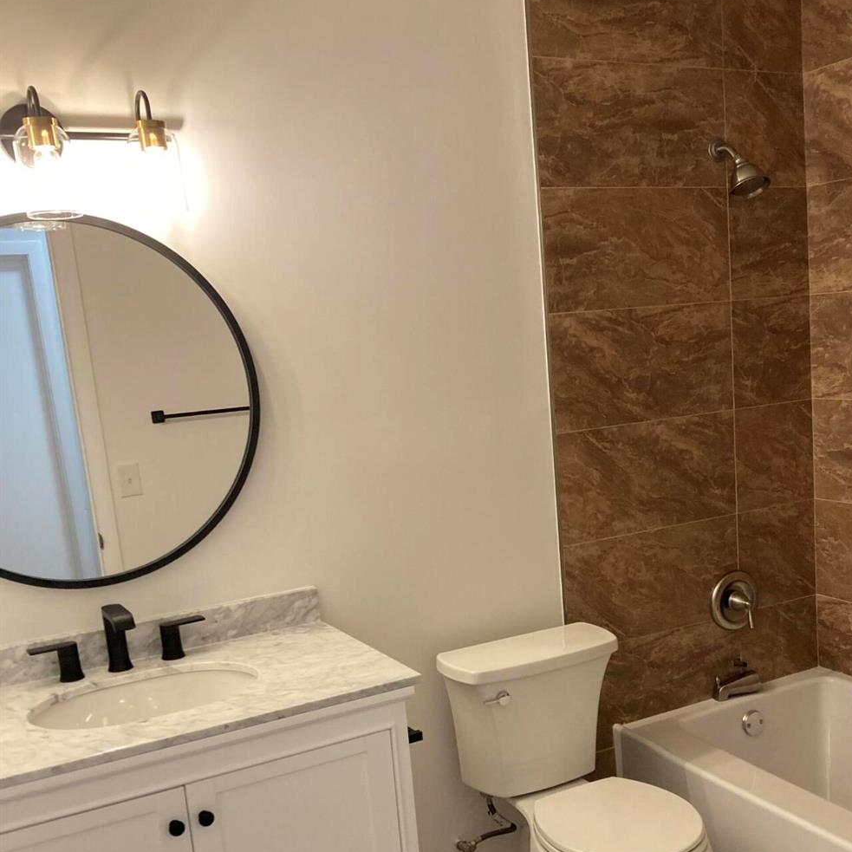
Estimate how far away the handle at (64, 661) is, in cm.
223.3
